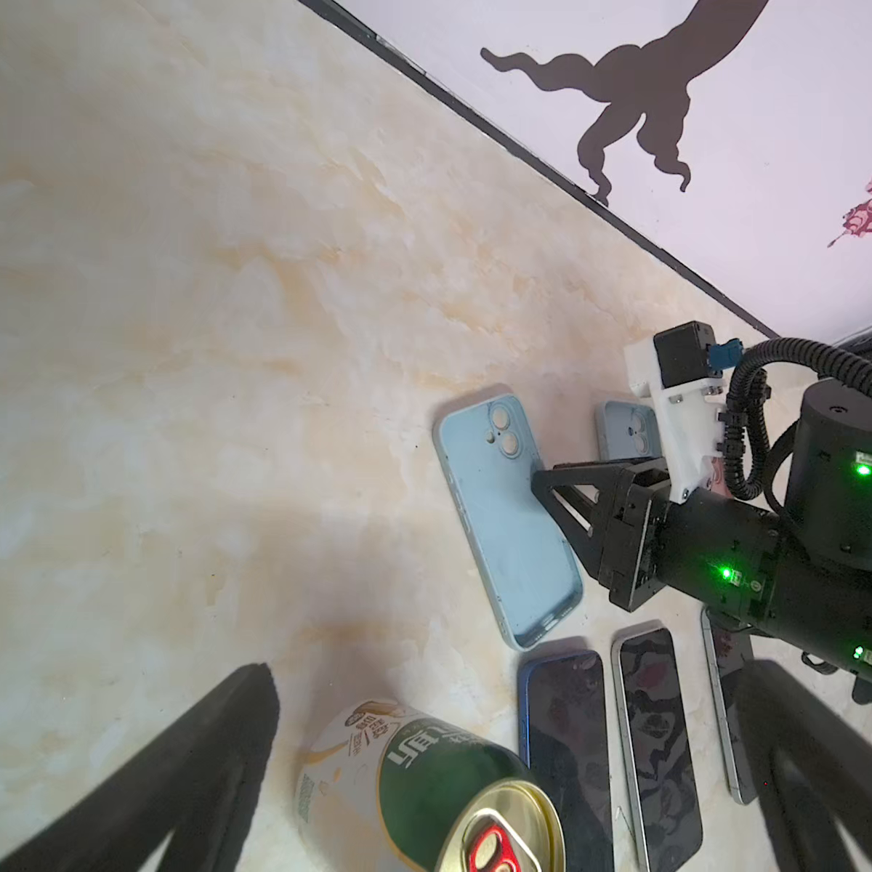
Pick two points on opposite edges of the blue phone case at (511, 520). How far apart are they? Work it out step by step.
Physical span ≈ 15.2 cm
Edges: (471, 405), (549, 628)
Span in the image = √((549 - 471)² + (628 - 405)²) = 236 px
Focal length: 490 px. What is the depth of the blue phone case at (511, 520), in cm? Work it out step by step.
Distance from the camera = focal length × physical span / span in the image = 490 × 15.2 / 236 = 31.6 cm
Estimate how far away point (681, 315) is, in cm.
54.8
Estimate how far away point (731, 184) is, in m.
0.521
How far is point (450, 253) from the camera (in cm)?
35.2
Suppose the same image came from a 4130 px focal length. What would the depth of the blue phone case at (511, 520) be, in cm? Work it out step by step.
Distance from the camera = focal length × physical span / span in the image = 4130 × 15.2 / 236 = 266.0 cm
